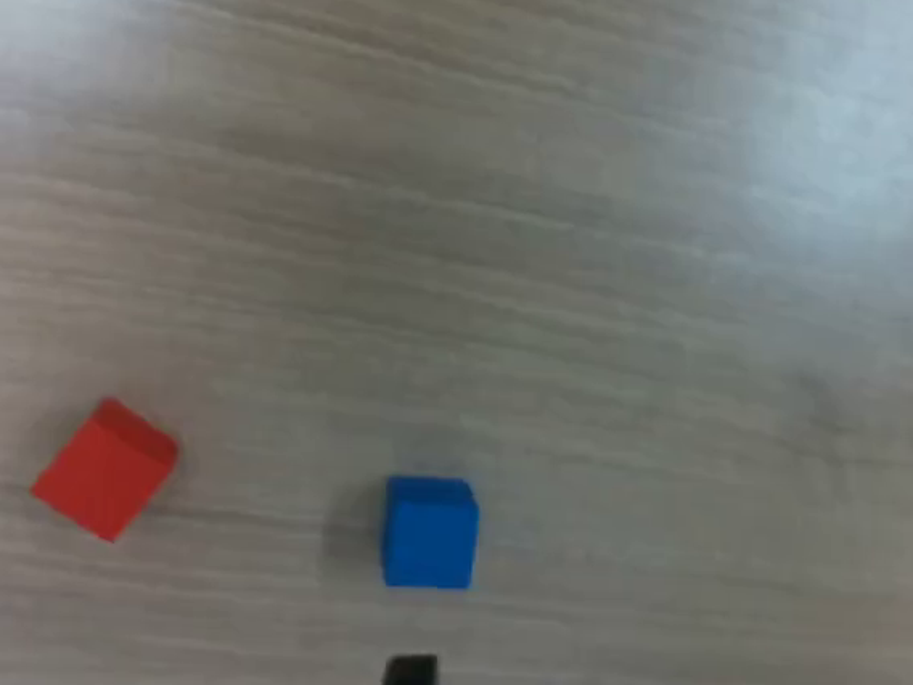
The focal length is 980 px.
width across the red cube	24mm
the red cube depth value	261mm
